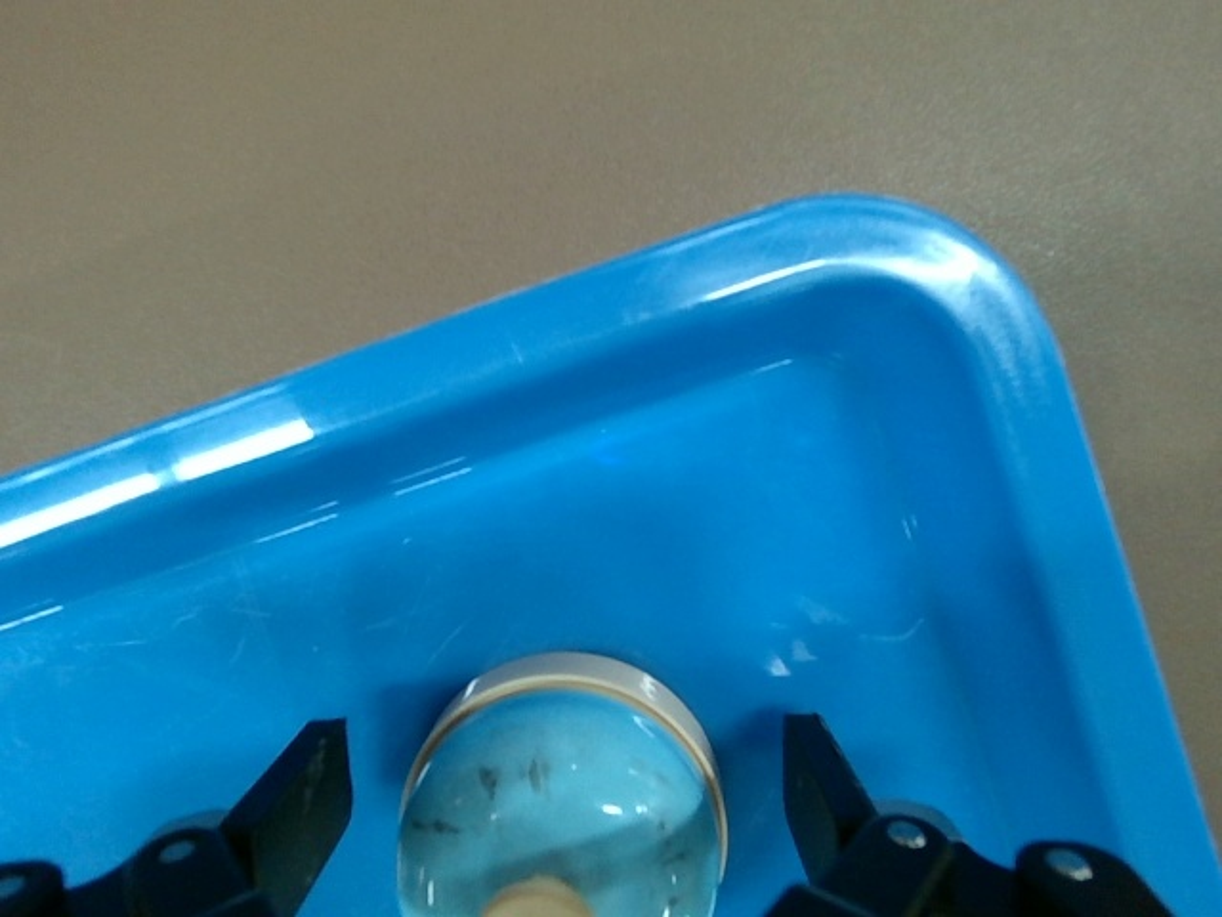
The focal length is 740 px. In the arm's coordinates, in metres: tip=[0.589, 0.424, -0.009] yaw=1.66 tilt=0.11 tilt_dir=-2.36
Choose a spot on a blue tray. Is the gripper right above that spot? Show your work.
Blue tray: at (766, 459)
Going straight down, the gripper lands at: (566, 730)
Offset right in the image ≈ 0.044 m
Offset up in the image ≈ 0.060 m
Image right, in the arm's axes = (cos(yaw), sin(yaw)) = (cos(1.66), sin(1.66)) = (-0.089, 0.996)
Image up, in the arm's axes = (-sin(yaw), cos(yaw)) = (-0.996, -0.089)
Move = offset right × image right + offset up × image up = 0.044 × (-0.089, 0.996) + 0.060 × (-0.996, -0.089) = (-0.064, 0.038) m
New position = tip + move = (0.589, 0.424) + (-0.064, 0.038) = (0.525, 0.462) m
Distance to move = √((-0.064)² + 0.038²) = 0.074 m
Lined up (within 0.02 m)? 0.074 ≥ 0.02, so no
